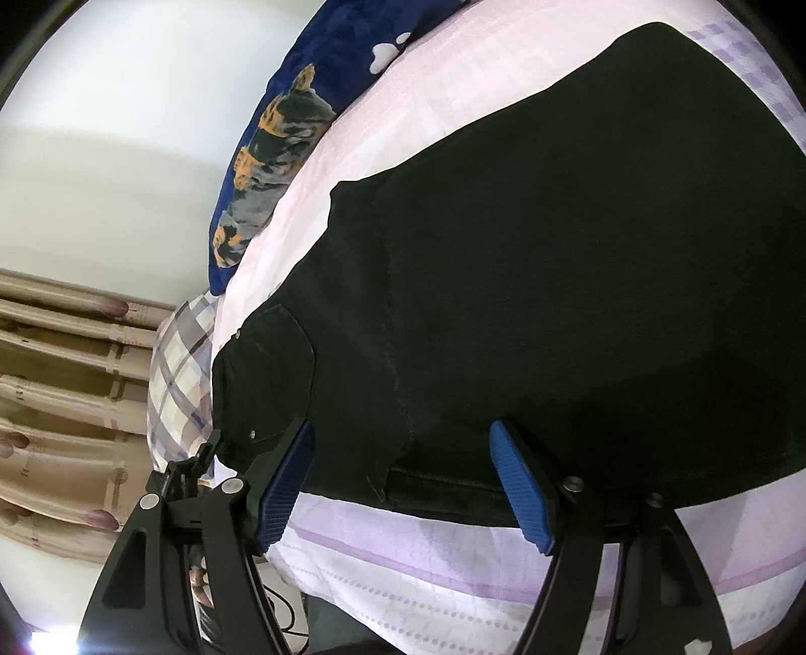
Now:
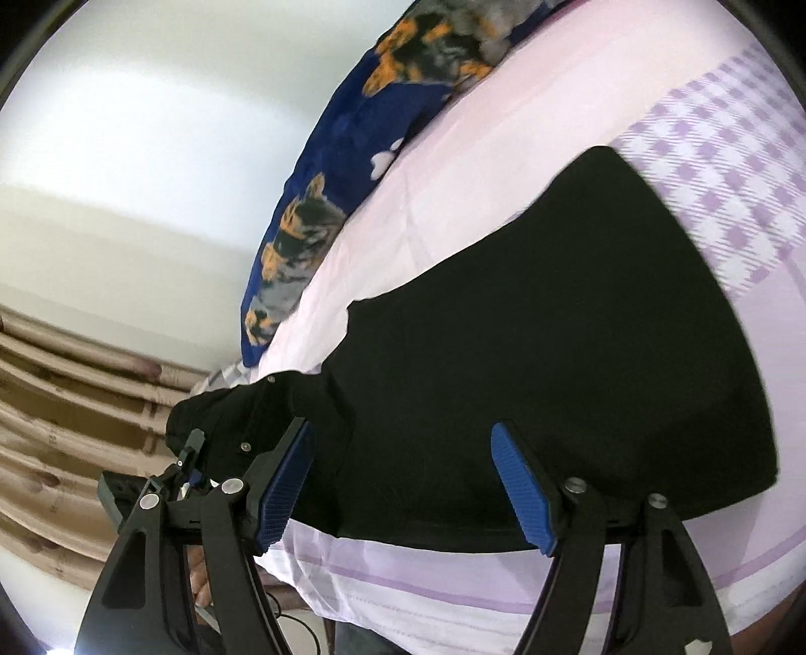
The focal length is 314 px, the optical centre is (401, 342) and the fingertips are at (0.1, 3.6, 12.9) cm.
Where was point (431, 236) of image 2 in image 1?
[442, 113]
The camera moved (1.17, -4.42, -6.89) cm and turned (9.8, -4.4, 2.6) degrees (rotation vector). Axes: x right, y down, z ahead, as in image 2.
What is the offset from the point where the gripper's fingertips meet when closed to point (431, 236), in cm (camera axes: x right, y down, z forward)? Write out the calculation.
Same point in image 1: (442, 113)
Lens distortion: too large to triangulate
Depth ≈ 27.8 cm
Right of the camera ≈ 2.8 cm
Down from the camera ≈ -9.8 cm
Offset = (right, down, depth) - fingertips = (2.8, -9.8, 27.8) - (0.1, 3.6, 12.9) = (2.7, -13.4, 14.9) cm
Between the fingers? no
